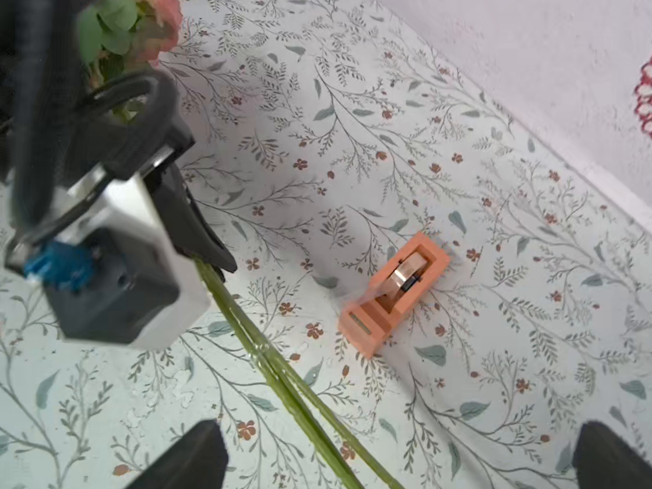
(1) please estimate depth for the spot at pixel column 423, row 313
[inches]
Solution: 16.3
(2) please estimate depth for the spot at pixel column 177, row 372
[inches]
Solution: 15.2
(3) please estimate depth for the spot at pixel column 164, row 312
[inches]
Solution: 6.8
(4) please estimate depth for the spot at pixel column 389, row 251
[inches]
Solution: 17.7
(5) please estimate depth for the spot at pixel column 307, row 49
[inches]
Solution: 24.0
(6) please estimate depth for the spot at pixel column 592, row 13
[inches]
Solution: 17.2
